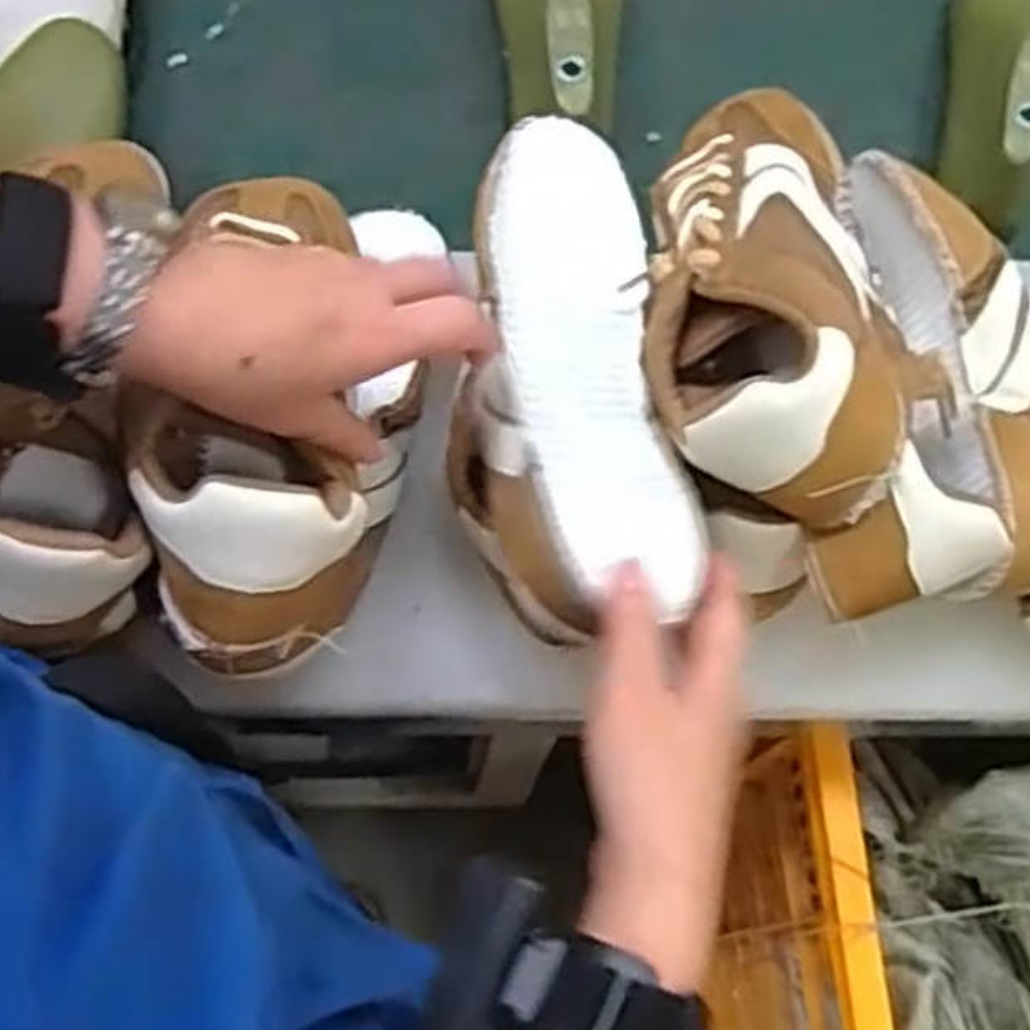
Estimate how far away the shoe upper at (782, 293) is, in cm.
51.2
